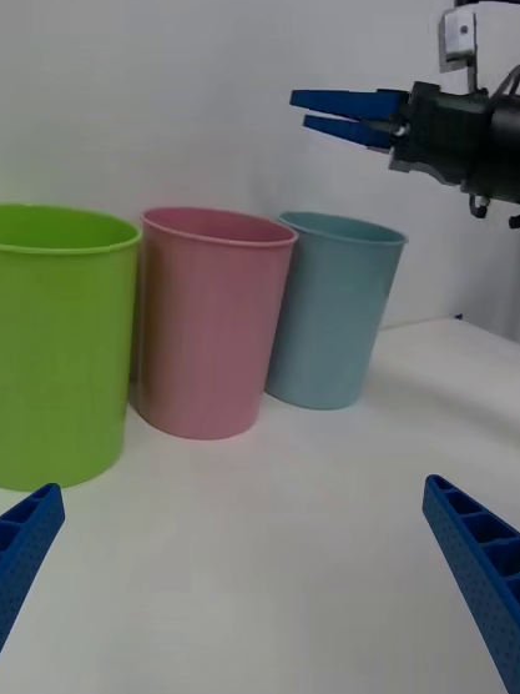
Compared to the spot at pixel (423,150), how much farther from the lens is the spot at pixel (291,282)?
a) 381 millimeters
b) 194 millimeters
=> b)
From this vantage point, how far off is the spot at pixel (55,273)?
a) 93 millimeters
b) 345 millimeters
c) 179 millimeters
=> b)
Estimate the true distance between the spot at pixel (302,326) and the spot at pixel (291,282).
a) 52 millimeters
b) 97 millimeters
=> a)
